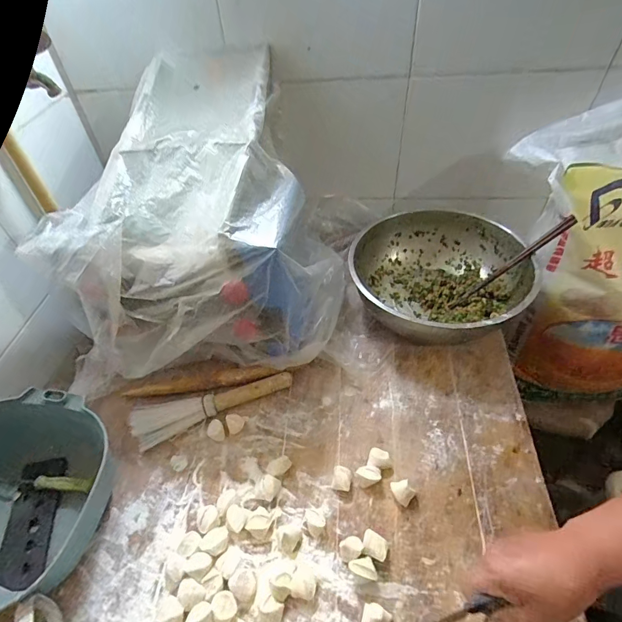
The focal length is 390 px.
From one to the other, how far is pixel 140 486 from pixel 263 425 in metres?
0.194

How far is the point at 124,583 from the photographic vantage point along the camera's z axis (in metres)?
0.466

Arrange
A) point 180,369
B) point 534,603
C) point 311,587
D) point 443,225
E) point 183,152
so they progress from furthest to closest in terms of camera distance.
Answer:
point 443,225 > point 180,369 > point 183,152 > point 311,587 > point 534,603

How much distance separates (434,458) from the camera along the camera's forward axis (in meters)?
0.557

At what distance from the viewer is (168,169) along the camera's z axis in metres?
0.586

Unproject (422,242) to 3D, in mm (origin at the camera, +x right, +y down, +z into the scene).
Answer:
(228, -139, 822)

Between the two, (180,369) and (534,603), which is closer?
(534,603)

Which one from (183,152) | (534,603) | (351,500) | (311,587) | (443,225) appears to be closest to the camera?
(534,603)

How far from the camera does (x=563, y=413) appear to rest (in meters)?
1.062

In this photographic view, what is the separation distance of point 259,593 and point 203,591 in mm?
66

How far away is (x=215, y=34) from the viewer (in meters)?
0.701

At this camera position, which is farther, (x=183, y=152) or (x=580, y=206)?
(x=580, y=206)

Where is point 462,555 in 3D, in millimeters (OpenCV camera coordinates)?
(182, 293, 473)

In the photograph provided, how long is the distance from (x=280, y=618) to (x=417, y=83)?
865mm

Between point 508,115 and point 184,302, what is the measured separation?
2.724 ft

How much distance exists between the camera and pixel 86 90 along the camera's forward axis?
0.785 metres

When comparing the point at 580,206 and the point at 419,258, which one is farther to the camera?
the point at 419,258

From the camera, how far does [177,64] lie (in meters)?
0.699

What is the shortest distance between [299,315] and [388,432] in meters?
0.219

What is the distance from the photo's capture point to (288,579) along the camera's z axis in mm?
455

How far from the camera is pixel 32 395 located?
533mm

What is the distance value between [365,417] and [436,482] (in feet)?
0.427

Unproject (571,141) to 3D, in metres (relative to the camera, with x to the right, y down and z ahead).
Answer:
(0.460, -0.299, 0.725)
